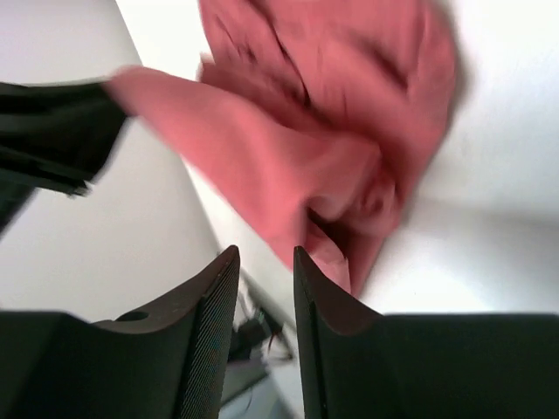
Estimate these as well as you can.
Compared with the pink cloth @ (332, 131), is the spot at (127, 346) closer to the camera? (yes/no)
Yes
